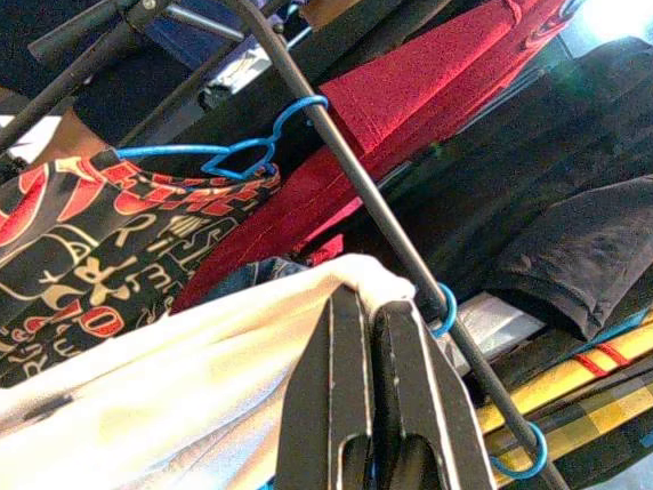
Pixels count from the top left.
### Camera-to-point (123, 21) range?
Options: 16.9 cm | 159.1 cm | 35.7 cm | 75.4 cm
35.7 cm

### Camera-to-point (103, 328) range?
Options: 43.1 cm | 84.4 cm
43.1 cm

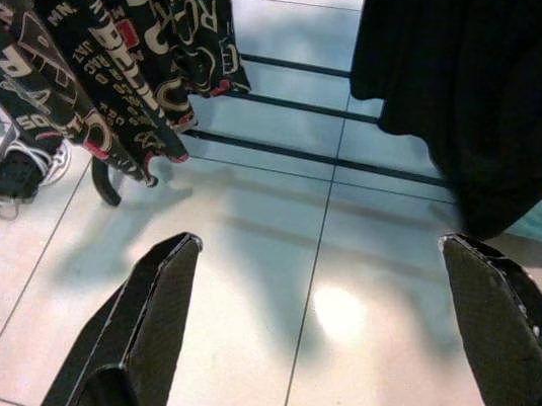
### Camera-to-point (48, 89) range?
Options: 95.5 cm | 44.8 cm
44.8 cm

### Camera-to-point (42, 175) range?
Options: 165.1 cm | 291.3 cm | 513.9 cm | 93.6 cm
93.6 cm

